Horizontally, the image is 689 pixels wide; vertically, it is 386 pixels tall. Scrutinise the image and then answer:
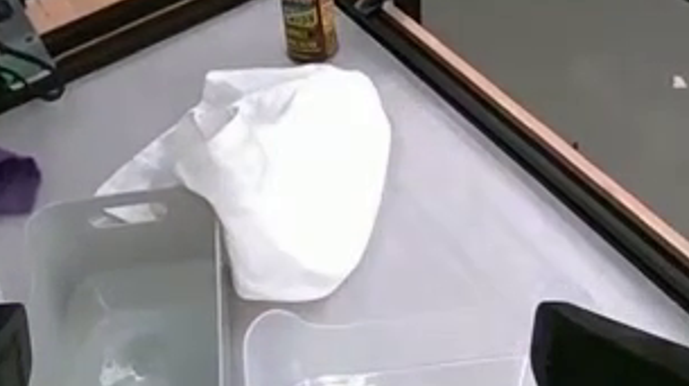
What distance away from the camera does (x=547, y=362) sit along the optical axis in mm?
109

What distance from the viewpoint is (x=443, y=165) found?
613 mm

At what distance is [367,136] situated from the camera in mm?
604

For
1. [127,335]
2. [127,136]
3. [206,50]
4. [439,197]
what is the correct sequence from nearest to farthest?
[127,335] → [439,197] → [127,136] → [206,50]

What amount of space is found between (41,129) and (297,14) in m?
0.266

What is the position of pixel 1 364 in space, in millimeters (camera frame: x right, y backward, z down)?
(-44, -89, 22)

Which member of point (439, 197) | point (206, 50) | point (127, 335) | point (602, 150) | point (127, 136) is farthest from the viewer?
point (602, 150)

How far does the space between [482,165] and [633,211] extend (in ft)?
0.370

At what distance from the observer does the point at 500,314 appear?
1.707ft

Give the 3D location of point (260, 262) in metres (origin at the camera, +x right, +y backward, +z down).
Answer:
(-0.058, -0.499, 0.048)

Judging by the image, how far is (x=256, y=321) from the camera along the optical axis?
519 mm

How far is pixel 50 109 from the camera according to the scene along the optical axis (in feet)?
2.269

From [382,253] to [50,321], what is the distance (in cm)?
25.3

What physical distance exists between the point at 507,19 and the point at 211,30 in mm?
1536

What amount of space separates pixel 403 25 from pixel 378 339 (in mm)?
335

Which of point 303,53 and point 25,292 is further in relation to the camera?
point 303,53

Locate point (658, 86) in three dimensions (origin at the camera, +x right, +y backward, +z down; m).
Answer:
(0.746, -1.930, -0.256)

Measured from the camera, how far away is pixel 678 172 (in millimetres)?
1744

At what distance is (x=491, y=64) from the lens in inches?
79.42

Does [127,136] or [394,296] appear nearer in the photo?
[394,296]

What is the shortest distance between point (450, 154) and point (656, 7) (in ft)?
5.706

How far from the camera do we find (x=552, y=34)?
2087 millimetres

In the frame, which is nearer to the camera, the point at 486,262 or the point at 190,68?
the point at 486,262
